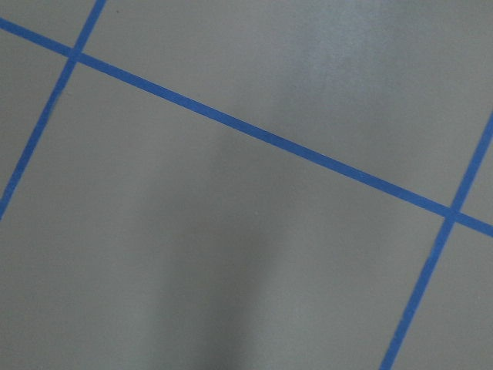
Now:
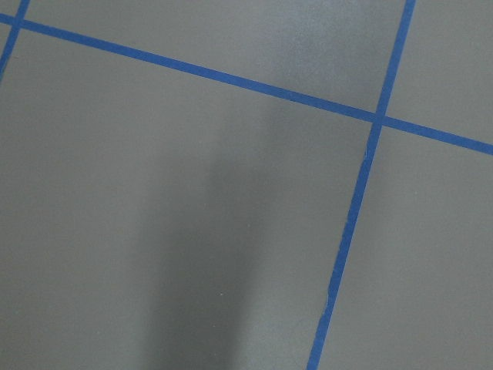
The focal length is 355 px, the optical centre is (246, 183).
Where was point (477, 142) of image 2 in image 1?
out of view
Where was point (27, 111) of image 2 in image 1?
[75, 151]
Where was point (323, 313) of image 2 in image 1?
out of view
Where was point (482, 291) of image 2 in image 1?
out of view
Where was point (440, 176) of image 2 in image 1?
out of view
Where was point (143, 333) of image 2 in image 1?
out of view
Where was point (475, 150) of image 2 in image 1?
out of view
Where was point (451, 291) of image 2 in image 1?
out of view
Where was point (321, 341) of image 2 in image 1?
out of view
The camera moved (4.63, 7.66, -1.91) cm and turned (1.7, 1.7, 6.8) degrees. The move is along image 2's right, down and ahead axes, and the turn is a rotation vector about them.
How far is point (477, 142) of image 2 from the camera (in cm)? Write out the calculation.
Match in image 1: out of view, so can't triangulate
Depth ~ 35.9 cm
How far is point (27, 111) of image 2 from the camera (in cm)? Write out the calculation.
Match in image 1: (75, 151)
Lens distortion: small
With the camera's turn undone = (75, 151) rotated by (-1.7, -1.7, -6.8) degrees = (60, 183)
Shift in y = 183 - 111 = 72 px
Pixels from centre = 183 - 183 = 0 px
Depth = (focal length * move down - pixels from centre * move ahead) / shift = (355 * 7.66 - 0 * (-1.91)) / 72 = (2719.3 - 0) / 72 = 2719.3 / 72 = 37.8 cm
